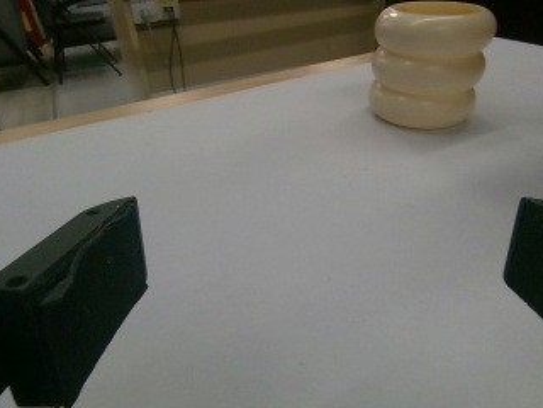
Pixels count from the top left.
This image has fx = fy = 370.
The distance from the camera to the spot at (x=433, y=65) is 31cm.
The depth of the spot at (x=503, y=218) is 24cm.
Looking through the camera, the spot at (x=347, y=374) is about 16cm away.
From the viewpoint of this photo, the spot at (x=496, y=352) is 16cm away.
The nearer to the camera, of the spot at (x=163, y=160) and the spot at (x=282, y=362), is the spot at (x=282, y=362).
